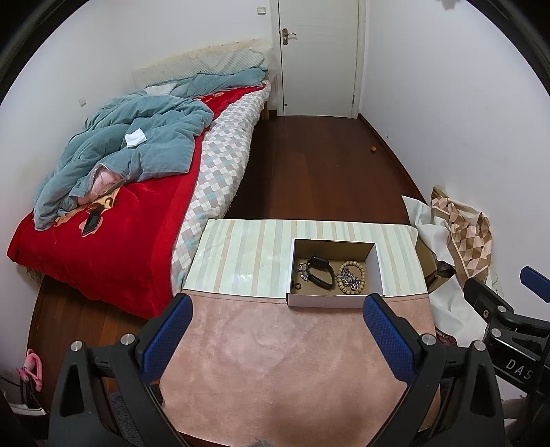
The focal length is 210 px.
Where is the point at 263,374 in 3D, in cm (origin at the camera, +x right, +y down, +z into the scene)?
(-2.4, 26.1, 32.5)

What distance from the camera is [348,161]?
152.5 cm

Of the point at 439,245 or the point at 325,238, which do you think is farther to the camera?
the point at 439,245

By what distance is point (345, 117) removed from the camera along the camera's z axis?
7.038 feet

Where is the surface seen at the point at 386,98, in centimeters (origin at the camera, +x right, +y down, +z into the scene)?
(95.7, -117.4, 137.8)

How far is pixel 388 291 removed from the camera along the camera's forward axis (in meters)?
0.41

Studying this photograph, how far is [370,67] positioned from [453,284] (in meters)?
2.08

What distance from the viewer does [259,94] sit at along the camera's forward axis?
1.34 meters

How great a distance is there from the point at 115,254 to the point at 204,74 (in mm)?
2012

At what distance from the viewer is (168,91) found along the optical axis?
1.54 meters

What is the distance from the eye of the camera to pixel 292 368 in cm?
33.1

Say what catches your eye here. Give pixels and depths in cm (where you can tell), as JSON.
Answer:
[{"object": "wooden bead bracelet", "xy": [351, 276]}, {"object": "black wristband", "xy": [320, 271], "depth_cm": 45.7}, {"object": "white cardboard box", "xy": [330, 299], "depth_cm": 36.2}, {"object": "small black ring", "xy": [296, 285]}, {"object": "table", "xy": [282, 361], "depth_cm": 34.2}, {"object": "bed", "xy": [113, 219], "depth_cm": 51.2}]

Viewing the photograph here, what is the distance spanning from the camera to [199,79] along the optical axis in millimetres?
1547

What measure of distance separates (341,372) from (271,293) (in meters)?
0.22

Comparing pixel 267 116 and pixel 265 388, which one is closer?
pixel 265 388

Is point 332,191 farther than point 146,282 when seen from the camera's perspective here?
Yes

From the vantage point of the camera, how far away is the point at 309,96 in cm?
196.6

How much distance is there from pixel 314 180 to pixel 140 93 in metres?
1.78
